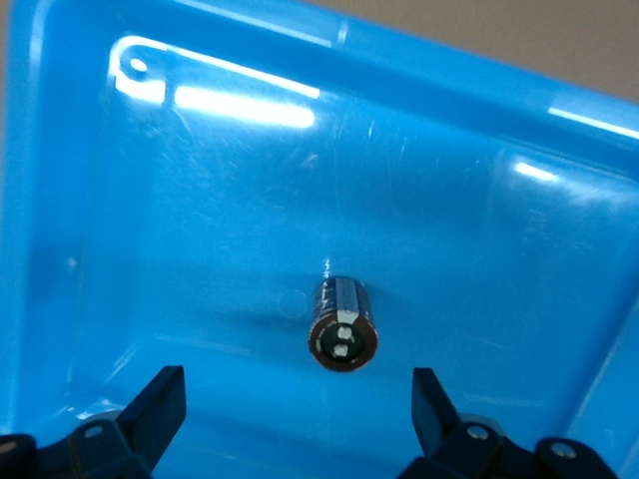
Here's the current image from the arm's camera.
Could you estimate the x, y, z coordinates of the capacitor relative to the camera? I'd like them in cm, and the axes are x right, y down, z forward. (0.9, 4.2, 16.8)
